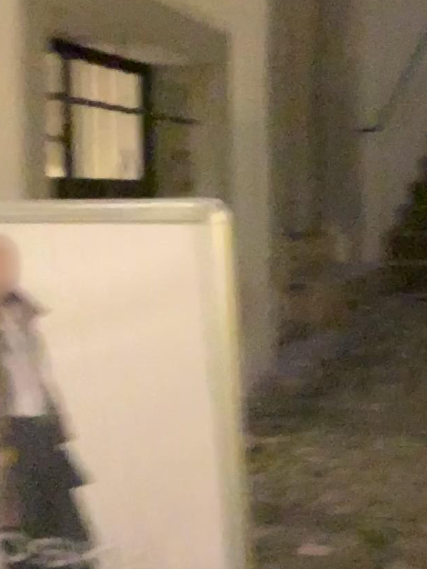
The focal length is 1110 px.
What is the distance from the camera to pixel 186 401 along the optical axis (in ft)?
6.06

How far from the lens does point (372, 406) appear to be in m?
4.38

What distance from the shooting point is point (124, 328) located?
1853 millimetres

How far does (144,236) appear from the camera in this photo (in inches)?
70.9

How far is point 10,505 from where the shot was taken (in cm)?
204

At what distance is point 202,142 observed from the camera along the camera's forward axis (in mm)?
4370

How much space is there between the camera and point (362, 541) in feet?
10.3
